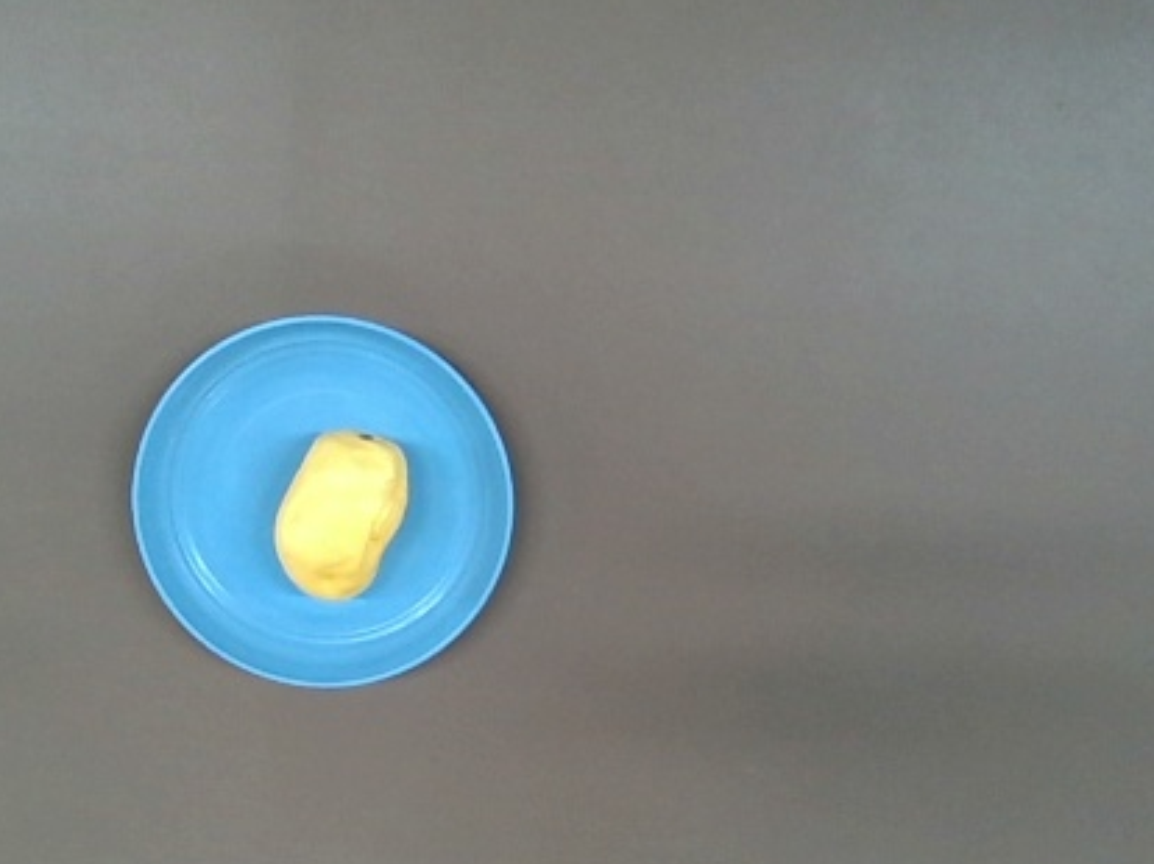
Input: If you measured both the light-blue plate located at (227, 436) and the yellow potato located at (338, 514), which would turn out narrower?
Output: the yellow potato
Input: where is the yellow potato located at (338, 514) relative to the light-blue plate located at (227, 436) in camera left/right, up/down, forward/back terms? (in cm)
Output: 6.2 cm right, then 4.1 cm down, then 3.5 cm back
